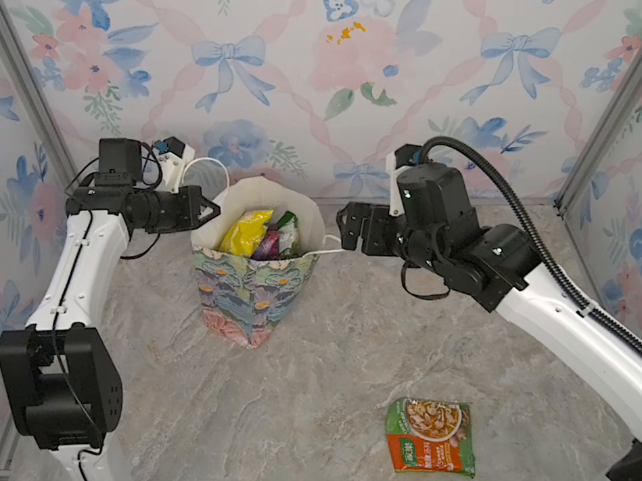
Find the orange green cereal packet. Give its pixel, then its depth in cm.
(423, 436), 86.7 cm
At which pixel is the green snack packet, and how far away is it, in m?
(288, 226), 0.940 m
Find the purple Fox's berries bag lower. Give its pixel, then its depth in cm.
(268, 249), 89.3 cm
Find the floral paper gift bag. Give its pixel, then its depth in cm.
(245, 300), 87.4 cm
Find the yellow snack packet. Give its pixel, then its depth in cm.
(243, 238), 86.0 cm
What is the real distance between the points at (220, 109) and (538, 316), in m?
0.798
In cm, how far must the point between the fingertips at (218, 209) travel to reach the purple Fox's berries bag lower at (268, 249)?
11.3
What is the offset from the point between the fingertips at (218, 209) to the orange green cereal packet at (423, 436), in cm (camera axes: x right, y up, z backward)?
35.3, -38.9, 0.6
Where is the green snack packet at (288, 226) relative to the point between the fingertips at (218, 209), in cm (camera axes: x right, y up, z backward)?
12.1, -2.7, -6.7
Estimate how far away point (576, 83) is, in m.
1.028
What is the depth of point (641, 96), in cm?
100.4
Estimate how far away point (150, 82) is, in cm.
102.4
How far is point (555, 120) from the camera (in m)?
1.097
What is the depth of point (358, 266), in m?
1.115
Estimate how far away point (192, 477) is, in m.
0.835
